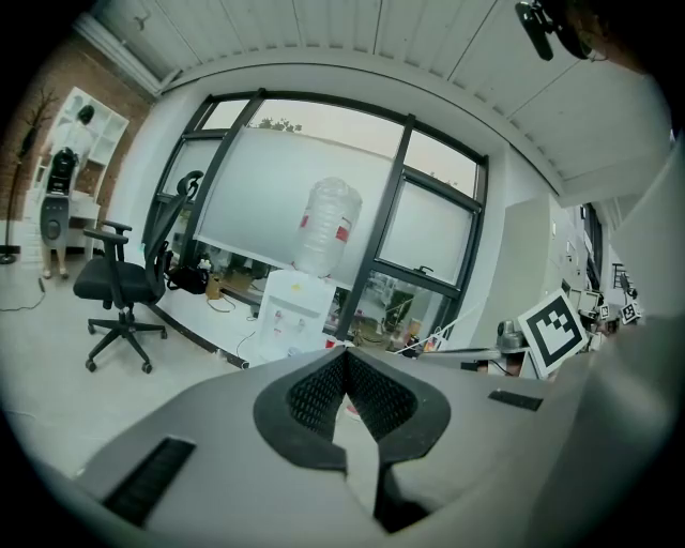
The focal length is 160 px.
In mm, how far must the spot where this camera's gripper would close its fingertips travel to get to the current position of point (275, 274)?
638

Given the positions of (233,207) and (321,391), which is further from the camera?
(233,207)

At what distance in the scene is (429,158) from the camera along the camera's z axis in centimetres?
126.9

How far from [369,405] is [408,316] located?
1.516 metres

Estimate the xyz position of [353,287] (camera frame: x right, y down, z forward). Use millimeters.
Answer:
(83, 115, 1242)

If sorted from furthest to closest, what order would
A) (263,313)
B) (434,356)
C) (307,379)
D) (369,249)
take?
(369,249) > (263,313) > (434,356) > (307,379)

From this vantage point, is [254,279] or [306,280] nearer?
[306,280]

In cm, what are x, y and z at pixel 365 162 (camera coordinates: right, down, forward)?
(19.9, -97.7, 126.1)

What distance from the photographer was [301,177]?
49.97 inches

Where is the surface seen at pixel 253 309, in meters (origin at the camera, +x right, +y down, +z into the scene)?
(-0.698, 0.291, 1.148)

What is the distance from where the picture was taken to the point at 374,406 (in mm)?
70

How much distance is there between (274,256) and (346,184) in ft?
2.983

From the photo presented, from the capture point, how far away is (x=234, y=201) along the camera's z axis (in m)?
1.284

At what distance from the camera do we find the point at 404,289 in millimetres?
1387

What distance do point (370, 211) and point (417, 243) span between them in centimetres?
48.8

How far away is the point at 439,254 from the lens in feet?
4.313

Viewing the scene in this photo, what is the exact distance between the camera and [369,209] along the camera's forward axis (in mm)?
1273

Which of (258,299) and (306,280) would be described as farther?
(258,299)

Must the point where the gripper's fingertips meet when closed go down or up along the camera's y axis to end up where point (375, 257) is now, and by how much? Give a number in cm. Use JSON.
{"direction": "up", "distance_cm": 17.2}

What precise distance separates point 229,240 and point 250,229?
0.250 meters

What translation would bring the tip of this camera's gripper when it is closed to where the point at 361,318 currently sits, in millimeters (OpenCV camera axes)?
(154, 356, 1290)

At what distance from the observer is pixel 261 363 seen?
68.9cm

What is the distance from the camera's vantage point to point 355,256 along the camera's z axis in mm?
1284

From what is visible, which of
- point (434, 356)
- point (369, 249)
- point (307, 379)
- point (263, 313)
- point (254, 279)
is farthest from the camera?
point (254, 279)

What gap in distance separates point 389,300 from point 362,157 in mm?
1300

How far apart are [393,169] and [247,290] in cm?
169.9

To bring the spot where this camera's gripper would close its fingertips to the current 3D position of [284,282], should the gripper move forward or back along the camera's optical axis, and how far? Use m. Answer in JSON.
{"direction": "forward", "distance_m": 0.561}
